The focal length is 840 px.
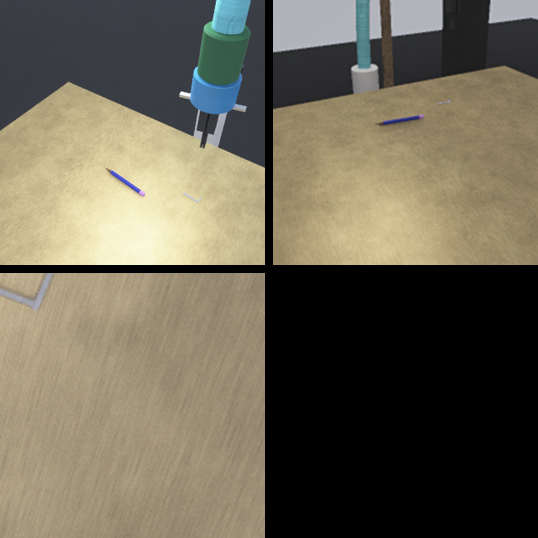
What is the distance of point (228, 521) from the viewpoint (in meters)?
0.352

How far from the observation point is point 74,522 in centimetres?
34.3

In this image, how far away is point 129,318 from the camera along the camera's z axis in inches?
12.42

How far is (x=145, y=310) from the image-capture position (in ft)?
1.034

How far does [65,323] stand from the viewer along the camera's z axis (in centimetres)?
31.2

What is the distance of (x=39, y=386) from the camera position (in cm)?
32.0

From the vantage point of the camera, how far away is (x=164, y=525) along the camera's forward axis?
34.9cm
